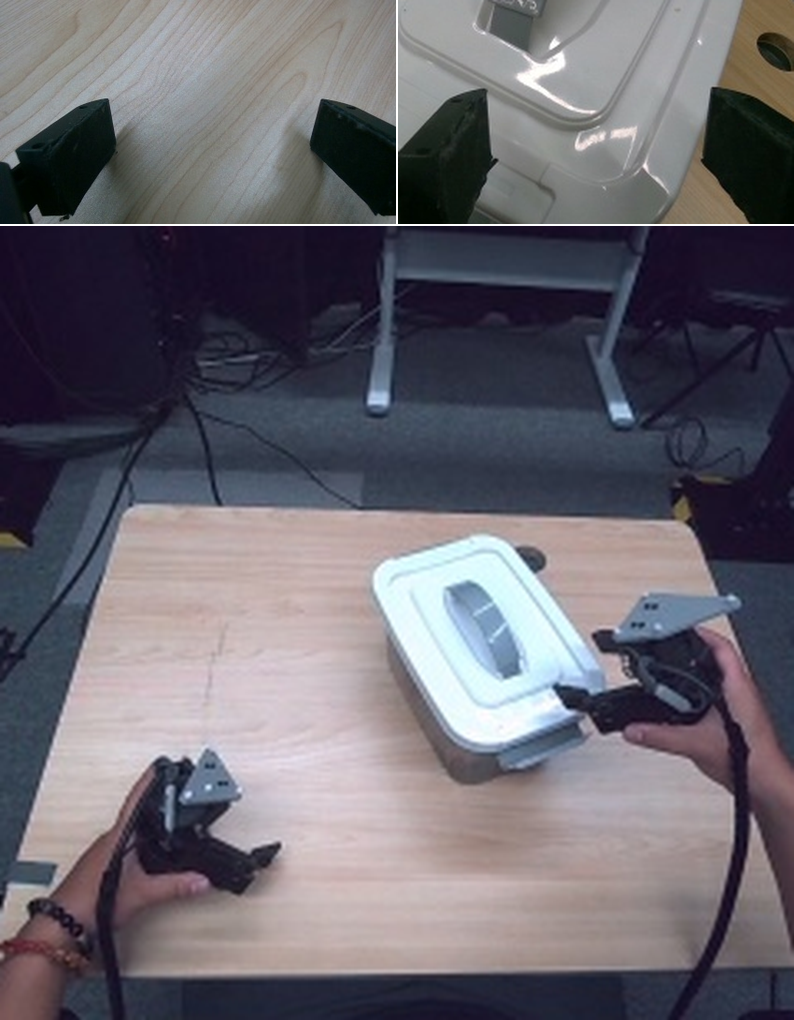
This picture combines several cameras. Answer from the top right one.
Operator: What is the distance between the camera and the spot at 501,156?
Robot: I'd say 3.9in.
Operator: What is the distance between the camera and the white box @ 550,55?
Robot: I'd say 5.5in.
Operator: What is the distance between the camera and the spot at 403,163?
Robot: I'd say 2.4in.
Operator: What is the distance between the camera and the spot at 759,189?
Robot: I'd say 3.1in.
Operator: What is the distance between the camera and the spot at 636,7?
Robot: I'd say 6.3in.
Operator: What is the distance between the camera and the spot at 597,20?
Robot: I'd say 6.0in.
